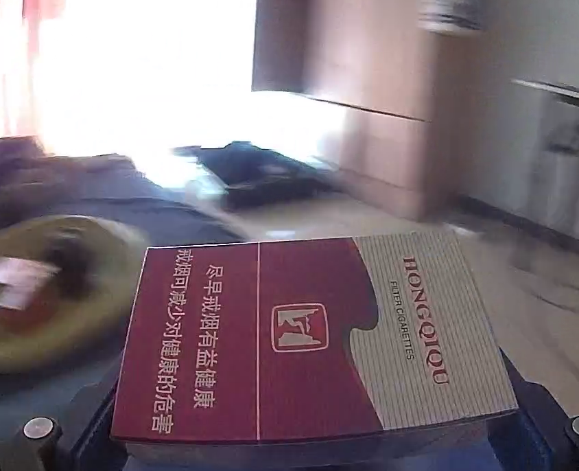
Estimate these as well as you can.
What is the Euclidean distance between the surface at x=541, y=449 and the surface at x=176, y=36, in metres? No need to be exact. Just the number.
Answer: 2.49
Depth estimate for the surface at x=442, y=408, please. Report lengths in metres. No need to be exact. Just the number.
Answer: 0.08
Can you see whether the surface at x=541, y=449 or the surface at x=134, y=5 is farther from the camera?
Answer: surface at x=134, y=5
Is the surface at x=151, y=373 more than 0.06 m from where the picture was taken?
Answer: yes
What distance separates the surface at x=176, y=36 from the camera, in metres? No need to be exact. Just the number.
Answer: 2.17
